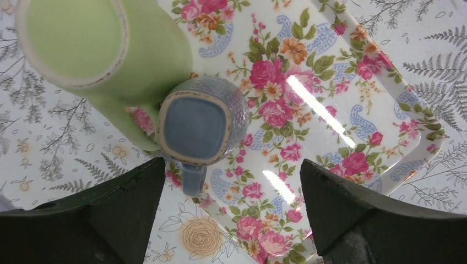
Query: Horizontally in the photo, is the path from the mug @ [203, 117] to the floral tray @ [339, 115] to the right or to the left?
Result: right
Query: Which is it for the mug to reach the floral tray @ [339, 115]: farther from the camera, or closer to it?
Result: farther
